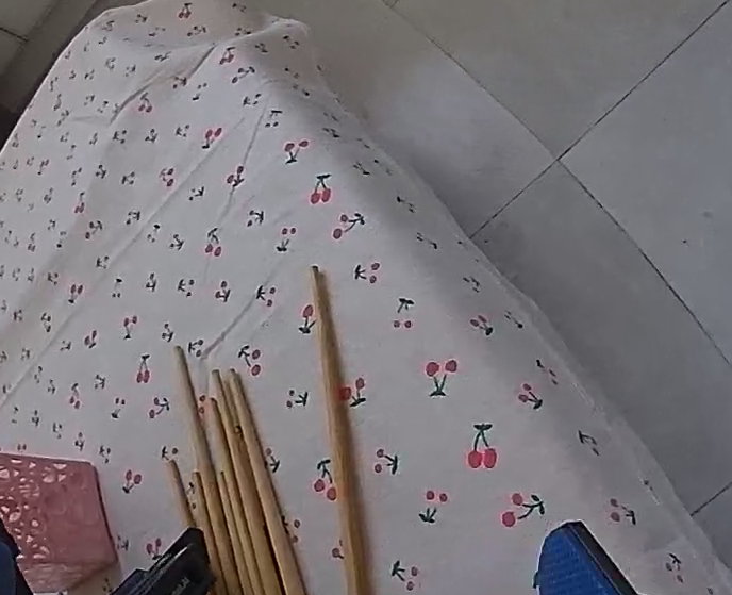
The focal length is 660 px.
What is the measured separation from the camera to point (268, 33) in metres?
0.45

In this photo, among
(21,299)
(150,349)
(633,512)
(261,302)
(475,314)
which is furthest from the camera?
(21,299)

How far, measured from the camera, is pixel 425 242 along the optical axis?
0.31m

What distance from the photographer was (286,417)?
304 millimetres

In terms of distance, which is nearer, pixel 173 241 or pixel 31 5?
pixel 173 241

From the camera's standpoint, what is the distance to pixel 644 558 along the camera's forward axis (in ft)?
0.67

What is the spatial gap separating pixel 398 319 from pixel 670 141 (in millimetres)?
352

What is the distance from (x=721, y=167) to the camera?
46.5cm

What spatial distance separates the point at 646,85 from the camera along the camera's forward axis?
517mm

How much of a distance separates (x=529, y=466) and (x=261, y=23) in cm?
42.8

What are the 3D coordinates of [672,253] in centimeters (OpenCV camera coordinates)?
(24.1, -3.8, 47.4)

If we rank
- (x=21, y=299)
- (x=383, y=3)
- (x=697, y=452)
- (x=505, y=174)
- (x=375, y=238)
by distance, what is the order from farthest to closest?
(x=383, y=3) > (x=505, y=174) > (x=21, y=299) > (x=697, y=452) > (x=375, y=238)

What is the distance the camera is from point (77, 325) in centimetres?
42.5

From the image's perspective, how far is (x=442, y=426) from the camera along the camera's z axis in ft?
0.85

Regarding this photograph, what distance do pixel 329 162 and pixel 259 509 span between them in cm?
17.7

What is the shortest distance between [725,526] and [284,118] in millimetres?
402

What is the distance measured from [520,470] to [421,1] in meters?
0.60

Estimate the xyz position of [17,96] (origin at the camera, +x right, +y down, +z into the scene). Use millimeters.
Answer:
(-718, -443, 1201)

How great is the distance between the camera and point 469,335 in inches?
10.45

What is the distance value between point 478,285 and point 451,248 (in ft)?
0.09

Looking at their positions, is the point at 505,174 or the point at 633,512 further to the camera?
the point at 505,174

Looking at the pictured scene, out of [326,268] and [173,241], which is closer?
[326,268]

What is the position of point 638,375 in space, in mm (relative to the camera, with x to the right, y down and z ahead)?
(209, 55, 466)
